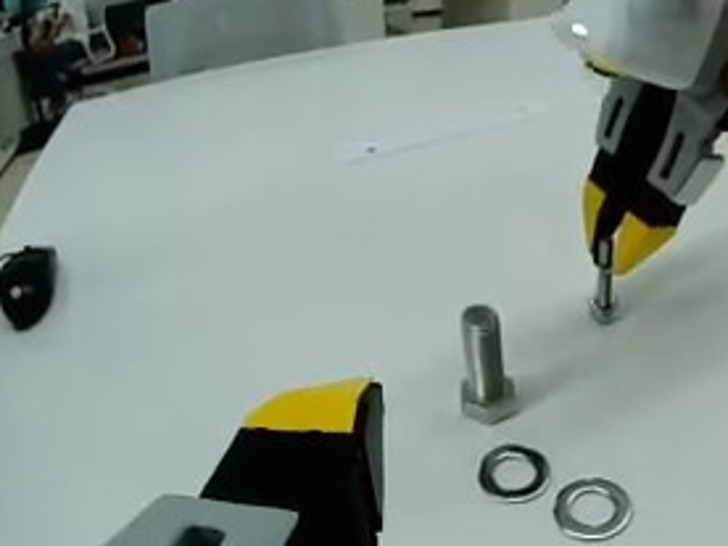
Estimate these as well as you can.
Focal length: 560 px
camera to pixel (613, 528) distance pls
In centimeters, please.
Approx. 22 centimeters.

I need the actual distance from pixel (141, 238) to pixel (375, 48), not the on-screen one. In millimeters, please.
Approx. 751 millimeters.

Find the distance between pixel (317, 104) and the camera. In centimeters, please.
Approx. 81 centimeters.

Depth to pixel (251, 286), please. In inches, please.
Approx. 17 inches.

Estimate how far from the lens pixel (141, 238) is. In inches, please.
Approx. 21 inches.

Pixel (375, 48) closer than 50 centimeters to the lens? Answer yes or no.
No.

